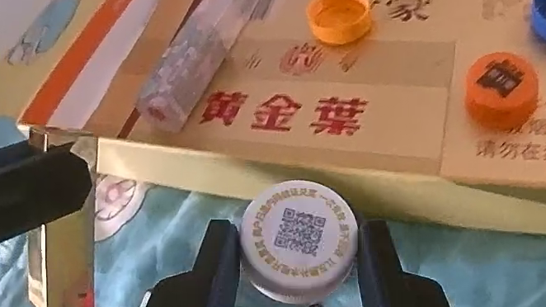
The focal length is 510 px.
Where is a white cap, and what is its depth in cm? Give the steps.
Pixel: (299, 232)
Edge pixels: (296, 180), (303, 301)
Size in the image = sqrt((303 - 296)^2 + (301 - 180)^2) = 121 px
Actual size ≈ 3.0 cm
Depth = focal length * actual size / size in the image = 510 * 3.0 / 121 = 12.6 cm
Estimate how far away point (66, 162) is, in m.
0.129
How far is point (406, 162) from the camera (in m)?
0.188
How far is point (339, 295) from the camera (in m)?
0.161
